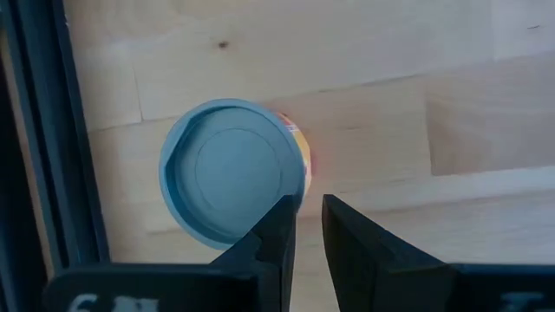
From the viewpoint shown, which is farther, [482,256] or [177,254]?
[177,254]

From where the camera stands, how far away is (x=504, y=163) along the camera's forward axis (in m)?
0.123

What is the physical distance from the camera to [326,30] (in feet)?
0.439

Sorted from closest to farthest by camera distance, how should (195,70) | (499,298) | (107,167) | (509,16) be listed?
(499,298) < (509,16) < (195,70) < (107,167)

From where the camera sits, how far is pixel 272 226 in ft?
0.250

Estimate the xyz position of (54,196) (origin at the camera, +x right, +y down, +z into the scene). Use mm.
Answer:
(-131, 22, 162)

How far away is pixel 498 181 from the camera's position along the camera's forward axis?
0.124 m

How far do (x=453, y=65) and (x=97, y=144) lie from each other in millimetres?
198

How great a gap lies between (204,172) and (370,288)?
84mm

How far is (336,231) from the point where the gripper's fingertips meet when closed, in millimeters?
26

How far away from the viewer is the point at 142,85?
0.525 feet

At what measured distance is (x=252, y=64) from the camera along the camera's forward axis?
14.4cm

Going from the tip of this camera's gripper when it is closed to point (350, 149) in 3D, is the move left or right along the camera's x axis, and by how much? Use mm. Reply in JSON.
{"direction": "right", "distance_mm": 25}

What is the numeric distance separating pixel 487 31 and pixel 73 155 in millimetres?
225

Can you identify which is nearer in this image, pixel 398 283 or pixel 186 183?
pixel 398 283

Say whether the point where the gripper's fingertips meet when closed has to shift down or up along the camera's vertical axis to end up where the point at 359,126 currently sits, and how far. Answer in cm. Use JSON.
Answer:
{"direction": "up", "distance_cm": 3.4}

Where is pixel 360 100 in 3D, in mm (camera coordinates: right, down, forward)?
(38, -28, 134)

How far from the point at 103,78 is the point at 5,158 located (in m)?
0.081

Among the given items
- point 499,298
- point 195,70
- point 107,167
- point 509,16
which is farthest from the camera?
point 107,167

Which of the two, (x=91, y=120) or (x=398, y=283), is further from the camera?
(x=91, y=120)

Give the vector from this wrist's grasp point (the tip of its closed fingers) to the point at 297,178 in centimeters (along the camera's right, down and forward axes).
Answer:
(-0.3, -1.1, 0.3)

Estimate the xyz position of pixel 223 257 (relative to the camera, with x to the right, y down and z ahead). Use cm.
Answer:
(-1.2, 2.1, 6.1)

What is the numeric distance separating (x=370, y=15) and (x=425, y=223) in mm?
101

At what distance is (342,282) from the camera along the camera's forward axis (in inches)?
3.12

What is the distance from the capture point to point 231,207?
121mm

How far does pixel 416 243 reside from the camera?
135 millimetres

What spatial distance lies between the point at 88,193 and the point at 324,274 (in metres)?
0.149
